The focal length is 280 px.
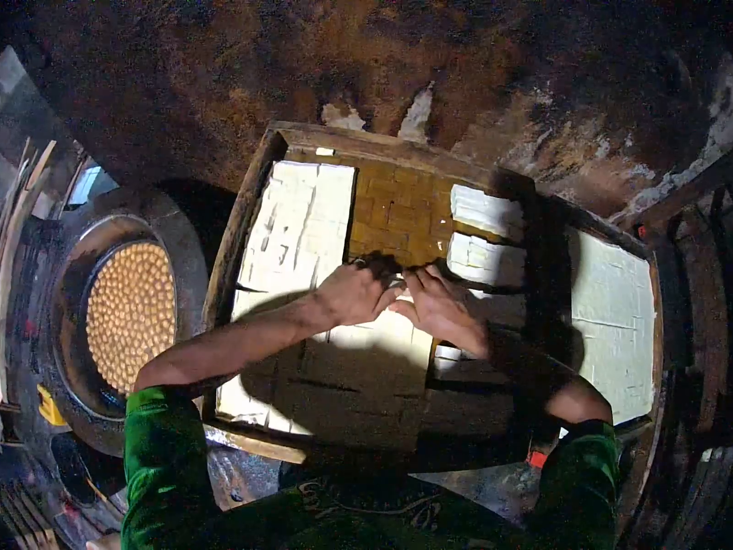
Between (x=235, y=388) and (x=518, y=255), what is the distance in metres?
0.583

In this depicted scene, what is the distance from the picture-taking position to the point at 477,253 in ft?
1.606

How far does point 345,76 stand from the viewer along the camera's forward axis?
66.4 centimetres

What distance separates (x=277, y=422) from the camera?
0.390 metres

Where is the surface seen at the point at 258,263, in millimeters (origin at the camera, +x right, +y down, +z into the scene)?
(-184, -20, 460)

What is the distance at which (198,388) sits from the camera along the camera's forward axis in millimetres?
246

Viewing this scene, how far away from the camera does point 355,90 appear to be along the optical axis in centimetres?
70.8

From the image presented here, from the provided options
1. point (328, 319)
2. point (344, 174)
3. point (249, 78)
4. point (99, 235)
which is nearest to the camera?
point (328, 319)

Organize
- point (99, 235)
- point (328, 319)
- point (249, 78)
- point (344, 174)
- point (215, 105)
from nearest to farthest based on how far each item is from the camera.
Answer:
point (328, 319)
point (344, 174)
point (249, 78)
point (215, 105)
point (99, 235)

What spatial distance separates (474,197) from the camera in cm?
52.6

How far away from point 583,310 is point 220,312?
0.763 m

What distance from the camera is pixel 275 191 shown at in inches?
19.53

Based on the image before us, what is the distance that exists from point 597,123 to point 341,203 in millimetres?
940

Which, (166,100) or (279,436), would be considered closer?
(279,436)

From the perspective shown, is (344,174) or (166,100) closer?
(344,174)

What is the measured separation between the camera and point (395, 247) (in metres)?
0.518

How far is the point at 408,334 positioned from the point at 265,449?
29.7 centimetres

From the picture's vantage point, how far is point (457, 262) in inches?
18.89

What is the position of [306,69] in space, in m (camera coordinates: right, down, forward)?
(-0.170, -0.601, 0.648)

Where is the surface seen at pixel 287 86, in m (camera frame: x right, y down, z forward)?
(-0.236, -0.576, 0.695)

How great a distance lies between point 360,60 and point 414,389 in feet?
2.665

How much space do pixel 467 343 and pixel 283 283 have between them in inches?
11.98
